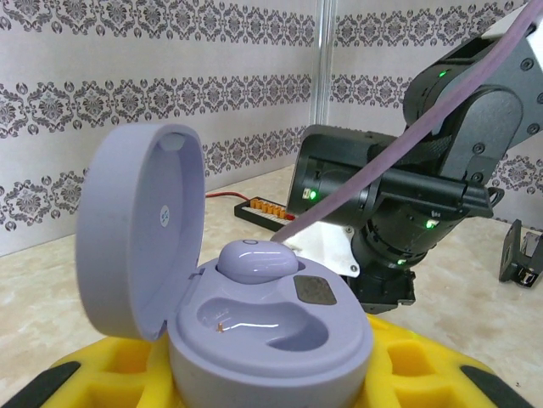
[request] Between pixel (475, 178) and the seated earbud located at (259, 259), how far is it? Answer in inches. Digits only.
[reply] 7.3
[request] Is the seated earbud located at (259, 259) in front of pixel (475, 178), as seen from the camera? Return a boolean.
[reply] True
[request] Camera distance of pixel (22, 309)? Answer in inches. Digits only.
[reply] 15.2
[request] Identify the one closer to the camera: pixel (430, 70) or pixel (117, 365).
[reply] pixel (117, 365)
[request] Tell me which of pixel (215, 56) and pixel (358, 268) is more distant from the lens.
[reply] pixel (215, 56)
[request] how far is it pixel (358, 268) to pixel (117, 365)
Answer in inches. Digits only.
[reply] 10.5
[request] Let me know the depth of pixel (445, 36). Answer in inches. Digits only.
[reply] 26.4
